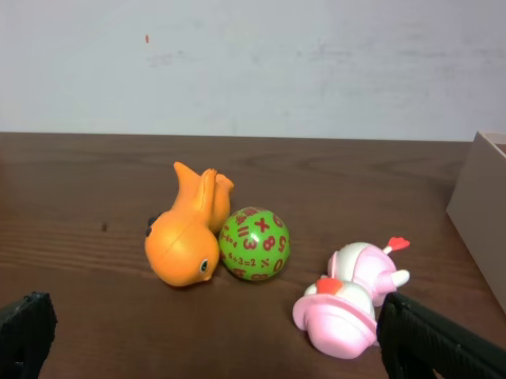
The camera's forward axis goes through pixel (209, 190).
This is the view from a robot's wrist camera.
With axes x right, y down, z forward, give the vector in cm that goes from the camera to the green ball.
Answer: [3.9, 3.7, 29.6]
